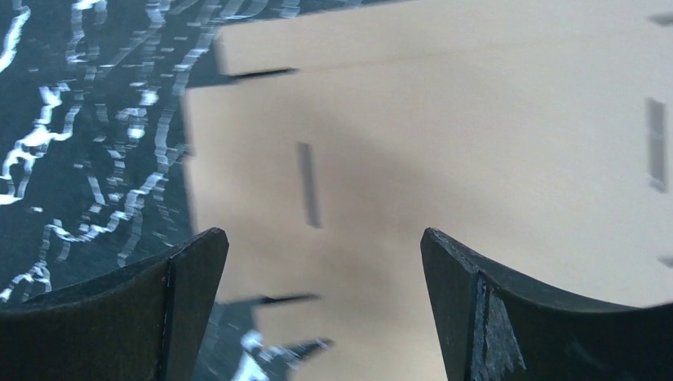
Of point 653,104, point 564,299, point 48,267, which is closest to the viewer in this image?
point 564,299

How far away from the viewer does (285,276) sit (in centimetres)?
21.3

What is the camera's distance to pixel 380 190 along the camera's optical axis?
205 mm

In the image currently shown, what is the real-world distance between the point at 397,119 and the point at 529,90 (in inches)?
2.94

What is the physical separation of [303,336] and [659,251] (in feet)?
0.695

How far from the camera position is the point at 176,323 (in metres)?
0.103

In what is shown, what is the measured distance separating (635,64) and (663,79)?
0.057 feet

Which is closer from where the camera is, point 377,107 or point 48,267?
point 377,107

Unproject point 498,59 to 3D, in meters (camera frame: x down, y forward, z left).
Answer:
(-0.073, 0.196, -0.091)

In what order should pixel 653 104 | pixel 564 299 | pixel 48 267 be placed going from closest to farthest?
1. pixel 564 299
2. pixel 653 104
3. pixel 48 267

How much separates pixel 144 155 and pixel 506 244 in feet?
0.726

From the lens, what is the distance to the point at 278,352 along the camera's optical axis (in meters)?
0.216

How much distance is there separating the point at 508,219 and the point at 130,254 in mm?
229

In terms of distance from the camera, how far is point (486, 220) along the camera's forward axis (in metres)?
0.202

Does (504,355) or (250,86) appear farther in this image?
(250,86)

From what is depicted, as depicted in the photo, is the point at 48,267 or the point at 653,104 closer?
the point at 653,104

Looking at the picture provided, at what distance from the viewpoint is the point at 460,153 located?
0.201 meters

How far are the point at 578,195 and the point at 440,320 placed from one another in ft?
0.438

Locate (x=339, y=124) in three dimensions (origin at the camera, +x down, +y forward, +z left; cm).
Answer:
(-3.8, 20.5, -0.2)

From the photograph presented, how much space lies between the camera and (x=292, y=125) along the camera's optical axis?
20.7 cm

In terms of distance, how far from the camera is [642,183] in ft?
0.640

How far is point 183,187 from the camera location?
8.41 inches

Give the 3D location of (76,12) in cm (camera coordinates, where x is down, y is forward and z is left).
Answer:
(-10.6, 21.1, 15.5)
